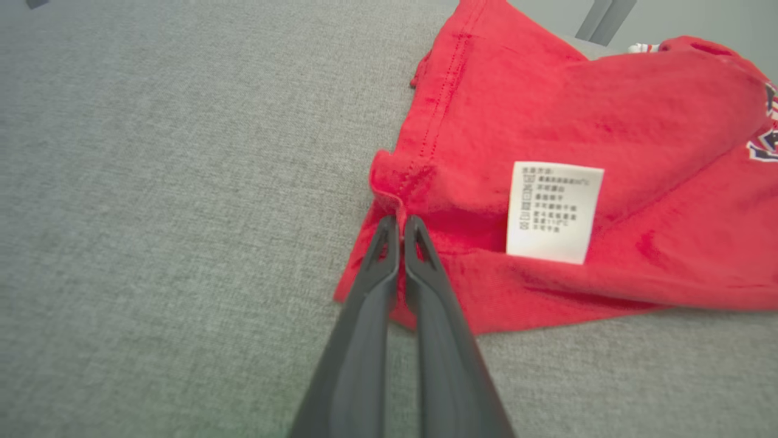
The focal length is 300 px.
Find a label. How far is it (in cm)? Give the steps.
Position in the image: (555, 212)
Edges: (546, 259), (559, 163)
Apparent span = √((559 − 546)² + (259 − 163)²) = 97 px
Real span ≈ 3.3 cm
Distance from the camera = focal length × real span / apparent span = 300 × 3.3 / 97 = 10.2 cm
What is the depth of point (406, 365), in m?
0.09
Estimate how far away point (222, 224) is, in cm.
10.6
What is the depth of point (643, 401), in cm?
9.2
